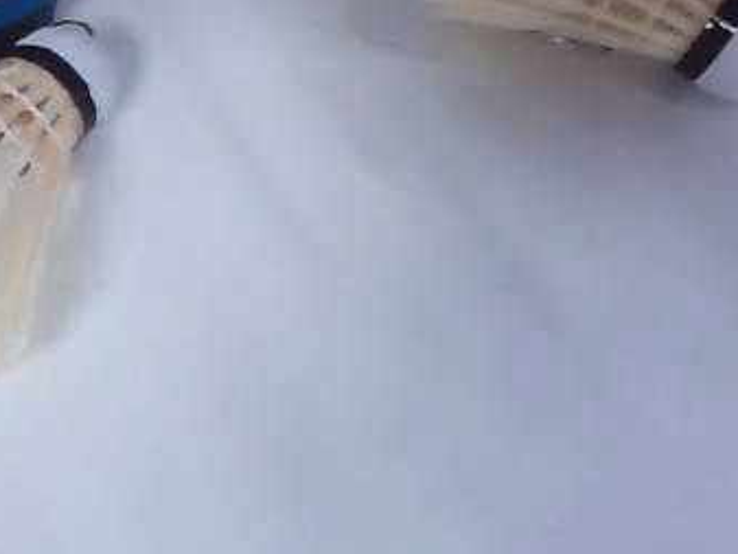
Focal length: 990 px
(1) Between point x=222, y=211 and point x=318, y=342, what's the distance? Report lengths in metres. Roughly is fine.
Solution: Going straight from point x=222, y=211 to point x=318, y=342 covers 0.04 m.
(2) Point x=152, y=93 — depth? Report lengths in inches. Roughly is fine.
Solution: From the viewpoint of this photo, point x=152, y=93 is 10 in away.
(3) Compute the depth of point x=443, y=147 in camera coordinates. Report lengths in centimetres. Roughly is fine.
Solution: Looking through the camera, point x=443, y=147 is about 25 cm away.
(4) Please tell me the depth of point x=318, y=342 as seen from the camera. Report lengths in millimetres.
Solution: From the viewpoint of this photo, point x=318, y=342 is 224 mm away.
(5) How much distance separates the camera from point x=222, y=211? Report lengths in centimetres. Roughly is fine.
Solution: The estimated depth of point x=222, y=211 from the camera is 24 cm.
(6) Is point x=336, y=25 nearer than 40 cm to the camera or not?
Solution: yes
